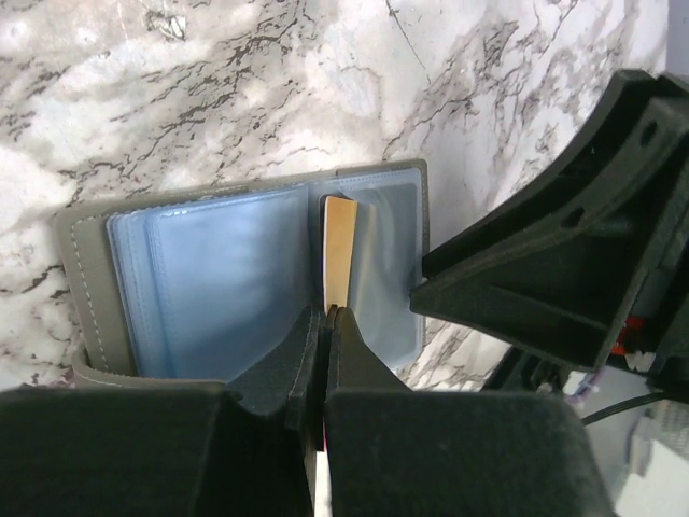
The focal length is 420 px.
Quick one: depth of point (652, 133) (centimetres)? 12.7 centimetres or so.
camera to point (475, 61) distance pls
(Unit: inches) I'd estimate 9.0 inches.
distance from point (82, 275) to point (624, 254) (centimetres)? Straight line: 17.7 centimetres.
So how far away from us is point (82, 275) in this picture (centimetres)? About 12.2 centimetres.
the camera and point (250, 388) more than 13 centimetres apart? Nope
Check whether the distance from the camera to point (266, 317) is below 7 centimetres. Nope
